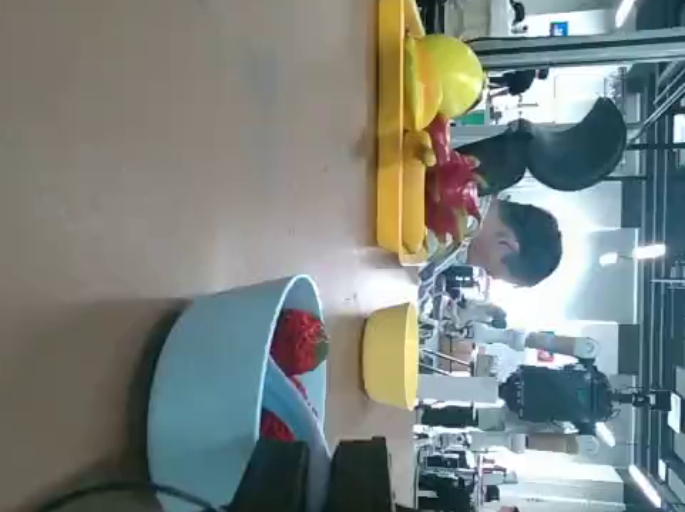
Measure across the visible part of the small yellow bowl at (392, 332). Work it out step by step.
Real size ≈ 10.2 cm
Edge pixels: (390, 307), (390, 406)
Size in the image = 406 - 307 = 99 px
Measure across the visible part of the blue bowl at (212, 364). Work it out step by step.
Real size ≈ 8.2 cm
Edge pixels: (167, 483), (266, 282)
Size in the image = √((266 - 167)² + (483 - 282)²) = 224 px
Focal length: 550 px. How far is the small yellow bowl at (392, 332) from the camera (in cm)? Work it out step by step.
Distance from the camera = focal length · real size / size in the image = 550 · 10.2 / 99 = 56.7 cm
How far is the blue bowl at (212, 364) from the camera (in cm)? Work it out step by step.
Distance from the camera = focal length · real size / size in the image = 550 · 8.2 / 224 = 20.1 cm
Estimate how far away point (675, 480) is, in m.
6.50
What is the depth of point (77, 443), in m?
0.18
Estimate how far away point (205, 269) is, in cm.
25.7
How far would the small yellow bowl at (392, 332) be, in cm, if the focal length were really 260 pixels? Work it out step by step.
Distance from the camera = focal length · real size / size in the image = 260 · 10.2 / 99 = 26.8 cm
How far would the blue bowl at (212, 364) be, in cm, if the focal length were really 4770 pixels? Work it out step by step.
Distance from the camera = focal length · real size / size in the image = 4770 · 8.2 / 224 = 174.6 cm
